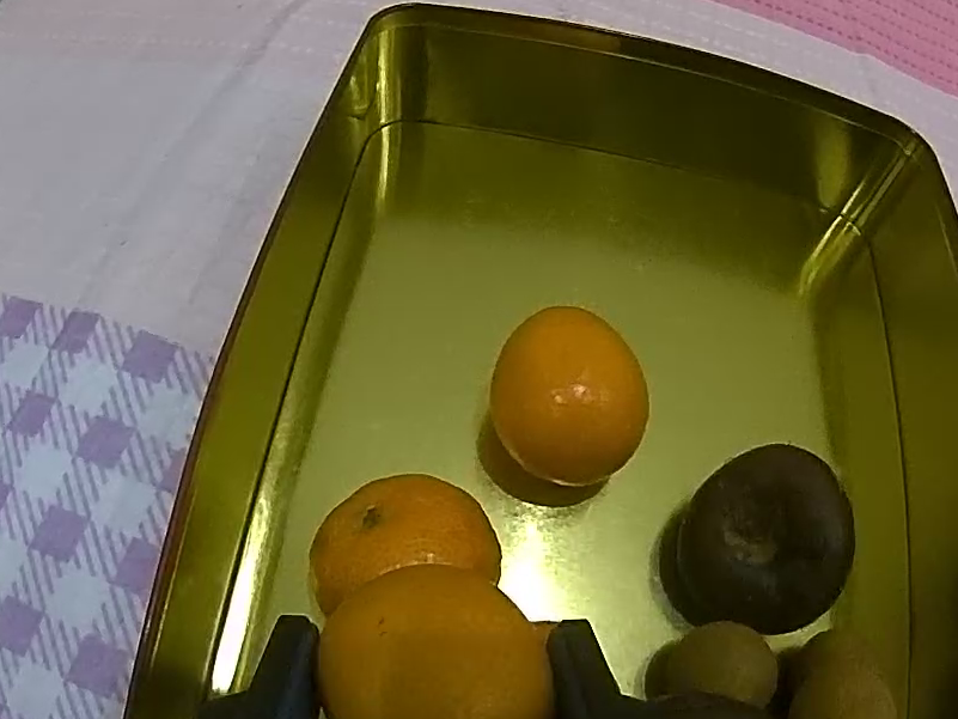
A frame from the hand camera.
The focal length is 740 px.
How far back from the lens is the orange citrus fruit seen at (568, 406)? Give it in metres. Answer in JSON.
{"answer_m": 0.152}
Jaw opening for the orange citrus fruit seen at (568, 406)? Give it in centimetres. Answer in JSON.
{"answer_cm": 3.8}
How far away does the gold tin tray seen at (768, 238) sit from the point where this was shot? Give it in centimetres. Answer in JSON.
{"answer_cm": 21.1}
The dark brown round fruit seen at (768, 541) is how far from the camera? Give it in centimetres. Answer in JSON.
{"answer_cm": 14.7}
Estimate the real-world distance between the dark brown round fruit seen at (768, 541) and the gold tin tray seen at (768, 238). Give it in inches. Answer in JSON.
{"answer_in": 4.5}
